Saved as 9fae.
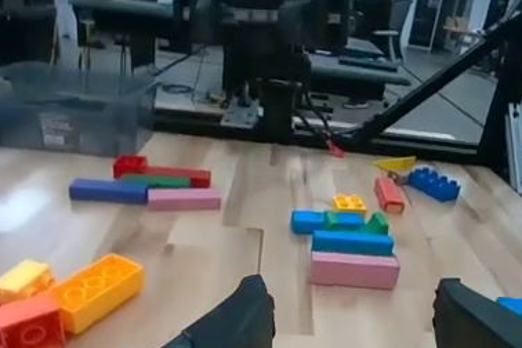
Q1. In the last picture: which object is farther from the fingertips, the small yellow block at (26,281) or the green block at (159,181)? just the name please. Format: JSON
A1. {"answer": "green block"}

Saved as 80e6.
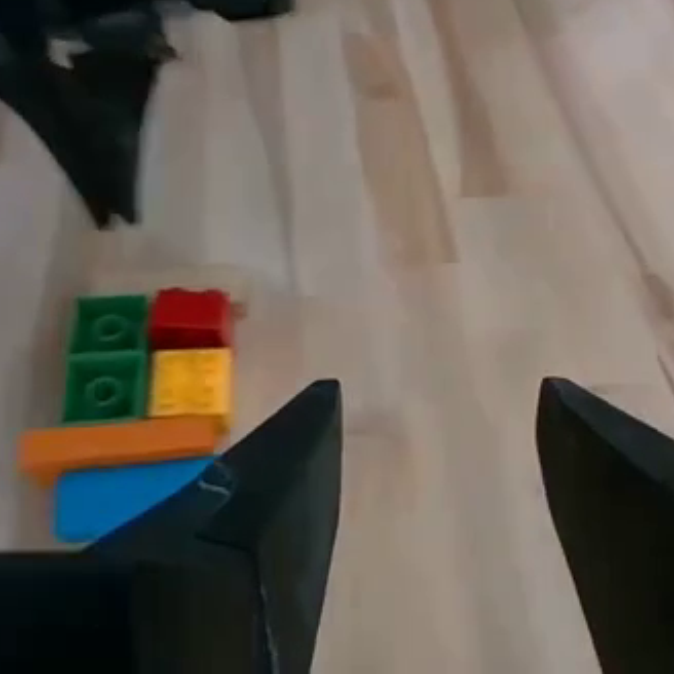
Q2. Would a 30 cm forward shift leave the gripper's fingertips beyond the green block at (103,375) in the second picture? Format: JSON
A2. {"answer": true}

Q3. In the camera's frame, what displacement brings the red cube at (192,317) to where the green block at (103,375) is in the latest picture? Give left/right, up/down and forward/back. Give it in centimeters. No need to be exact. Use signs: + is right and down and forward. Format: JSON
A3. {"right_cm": -4, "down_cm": 2, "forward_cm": -1}

